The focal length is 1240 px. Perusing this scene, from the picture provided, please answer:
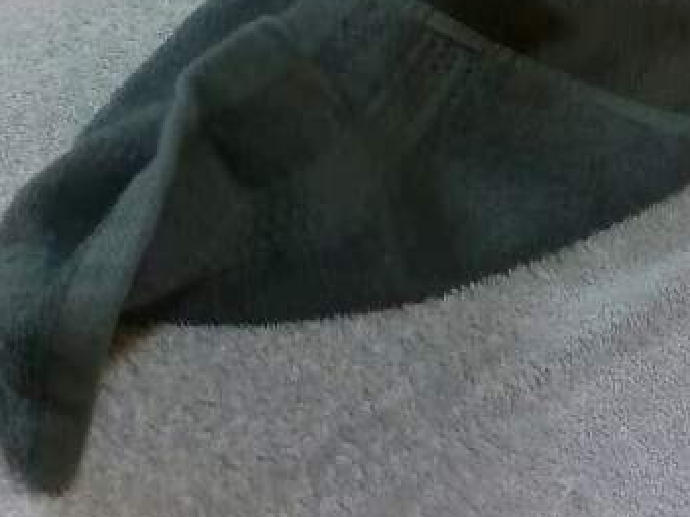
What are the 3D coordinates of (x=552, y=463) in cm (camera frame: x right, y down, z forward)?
(6.0, 6.0, 36.0)

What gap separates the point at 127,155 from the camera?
395 mm

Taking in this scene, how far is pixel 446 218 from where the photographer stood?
15.92 inches

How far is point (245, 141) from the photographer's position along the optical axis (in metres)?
0.399

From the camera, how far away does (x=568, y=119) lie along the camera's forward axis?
432mm

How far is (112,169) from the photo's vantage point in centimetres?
39.4

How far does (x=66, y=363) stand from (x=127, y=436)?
2.6 centimetres

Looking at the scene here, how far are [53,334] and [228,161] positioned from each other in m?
0.078

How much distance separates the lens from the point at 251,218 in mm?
394

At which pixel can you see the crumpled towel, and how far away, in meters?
[389, 151], 0.409 meters

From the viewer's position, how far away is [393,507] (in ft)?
1.148

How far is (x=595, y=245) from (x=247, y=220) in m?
0.114

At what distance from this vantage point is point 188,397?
367 millimetres

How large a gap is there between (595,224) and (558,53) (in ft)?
0.244

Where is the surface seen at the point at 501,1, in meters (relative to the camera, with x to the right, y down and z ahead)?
(0.057, -0.095, 0.451)
